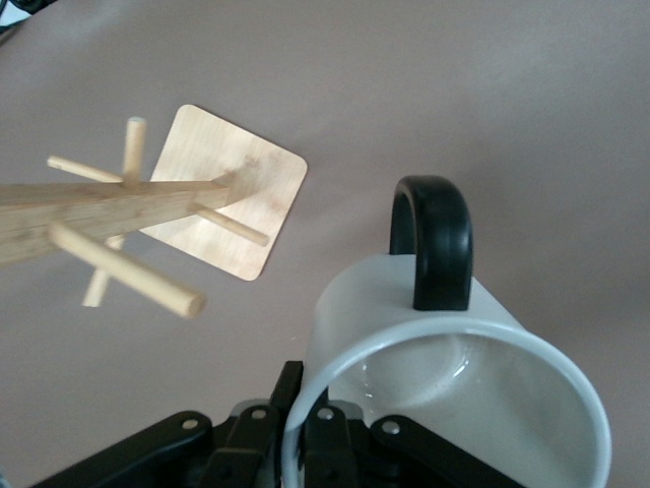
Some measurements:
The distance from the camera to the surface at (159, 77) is 44.9 cm.
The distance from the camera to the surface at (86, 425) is 52.5 cm.
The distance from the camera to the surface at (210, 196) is 39.6 cm.
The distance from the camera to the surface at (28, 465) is 53.6 cm.
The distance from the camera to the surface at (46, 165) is 46.7 cm.
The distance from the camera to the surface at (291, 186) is 46.0 cm.
